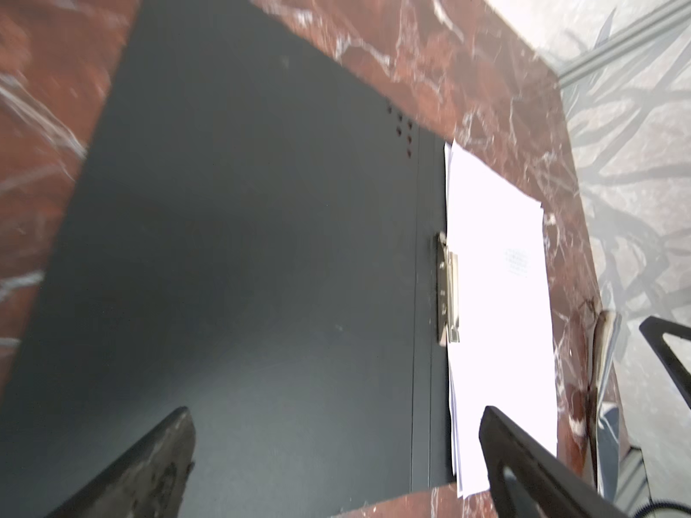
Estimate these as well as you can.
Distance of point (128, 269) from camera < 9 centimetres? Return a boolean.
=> False
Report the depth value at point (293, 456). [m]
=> 0.17 metres
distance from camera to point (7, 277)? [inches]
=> 4 inches
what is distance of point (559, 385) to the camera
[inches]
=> 16 inches
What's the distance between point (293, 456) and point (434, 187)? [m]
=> 0.25 metres
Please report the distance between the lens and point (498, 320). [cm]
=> 33 centimetres
